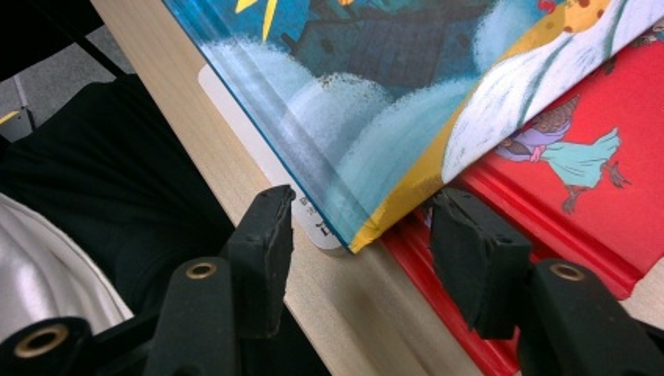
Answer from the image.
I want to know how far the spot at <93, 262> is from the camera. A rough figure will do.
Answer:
18 centimetres.
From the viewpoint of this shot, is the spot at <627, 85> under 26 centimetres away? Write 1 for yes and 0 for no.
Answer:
1
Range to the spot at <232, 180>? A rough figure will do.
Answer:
It's 16 centimetres away.
